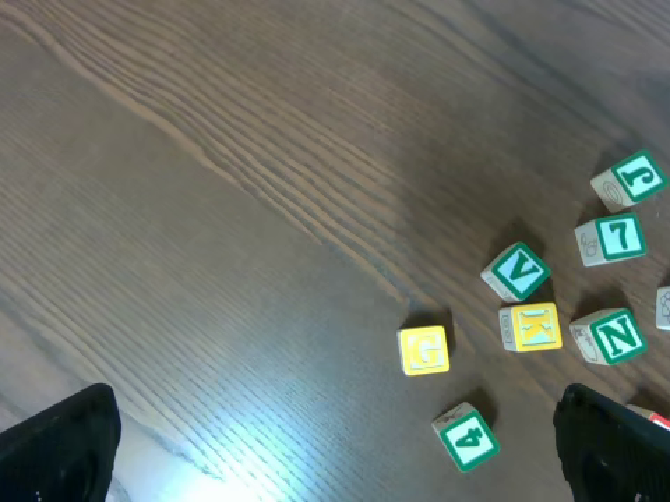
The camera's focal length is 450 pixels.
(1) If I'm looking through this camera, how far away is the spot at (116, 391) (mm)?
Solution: It's 344 mm away.
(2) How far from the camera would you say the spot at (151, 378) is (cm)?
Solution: About 34 cm.
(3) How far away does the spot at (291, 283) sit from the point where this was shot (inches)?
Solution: Close to 14 in.
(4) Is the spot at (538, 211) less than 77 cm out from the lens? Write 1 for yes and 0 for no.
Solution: 1
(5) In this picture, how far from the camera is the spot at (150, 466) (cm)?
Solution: About 33 cm from the camera.
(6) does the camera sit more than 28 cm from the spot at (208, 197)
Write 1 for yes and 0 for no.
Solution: 1
